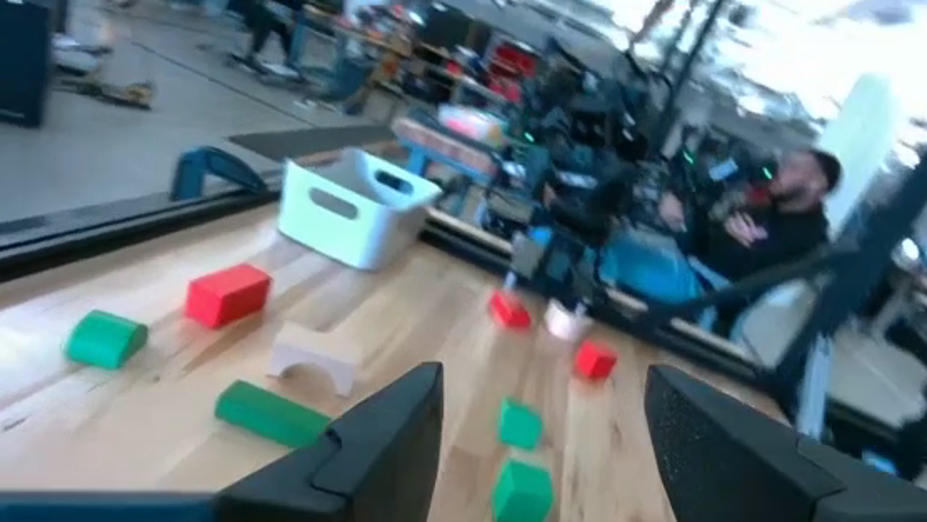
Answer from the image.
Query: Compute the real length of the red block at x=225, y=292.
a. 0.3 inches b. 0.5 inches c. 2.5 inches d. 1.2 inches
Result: c.
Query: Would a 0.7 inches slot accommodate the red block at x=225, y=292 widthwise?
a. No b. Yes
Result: a.
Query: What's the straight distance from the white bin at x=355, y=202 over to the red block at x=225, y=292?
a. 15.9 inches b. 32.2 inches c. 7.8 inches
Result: c.
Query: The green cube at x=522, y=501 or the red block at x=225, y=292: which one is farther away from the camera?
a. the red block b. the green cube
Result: a.
